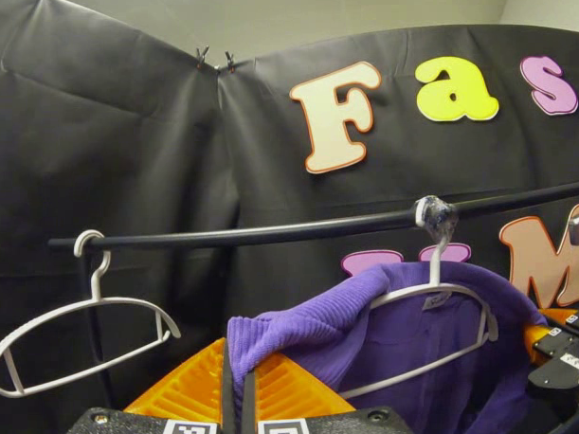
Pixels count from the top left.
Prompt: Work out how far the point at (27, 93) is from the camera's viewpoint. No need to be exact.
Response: 13 inches

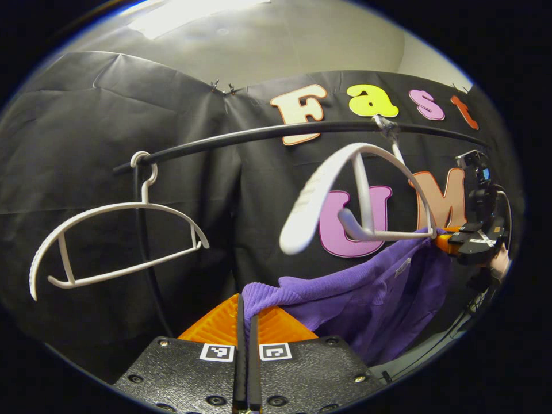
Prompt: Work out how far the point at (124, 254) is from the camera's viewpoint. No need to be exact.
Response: 11 inches

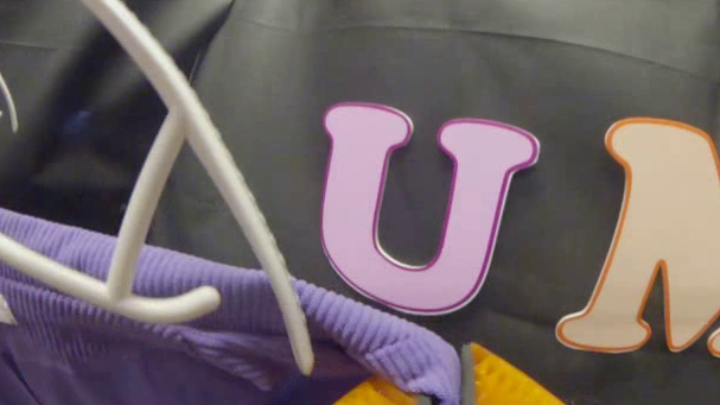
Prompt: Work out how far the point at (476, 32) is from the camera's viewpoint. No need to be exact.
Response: 16 inches

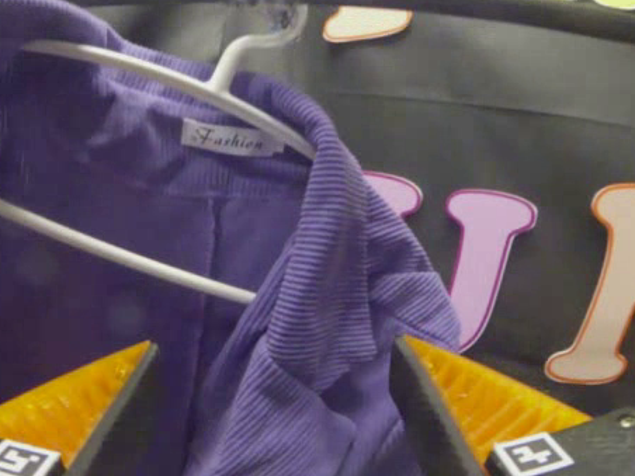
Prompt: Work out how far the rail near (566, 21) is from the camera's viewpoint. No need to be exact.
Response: 7 inches

